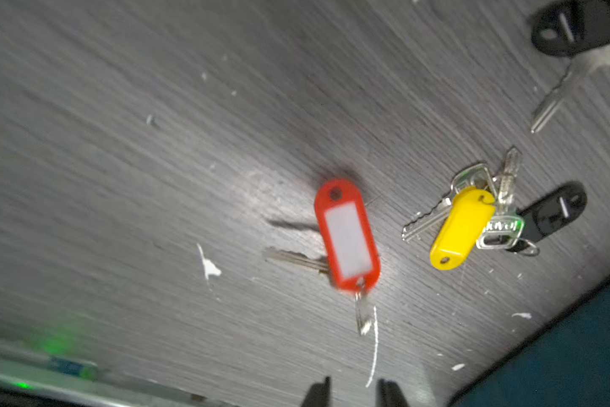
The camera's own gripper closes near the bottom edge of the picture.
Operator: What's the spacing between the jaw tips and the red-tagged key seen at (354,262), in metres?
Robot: 0.050
